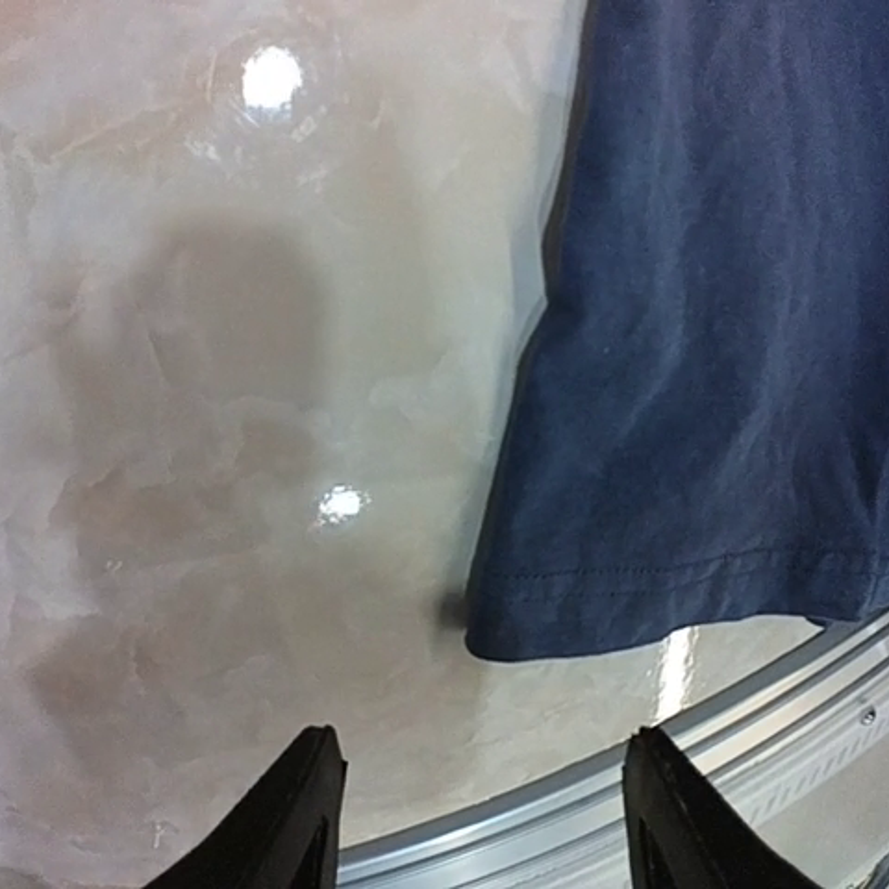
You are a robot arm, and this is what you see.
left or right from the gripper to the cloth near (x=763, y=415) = right
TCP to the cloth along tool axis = 3.2 in
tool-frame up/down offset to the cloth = 1.0 in up
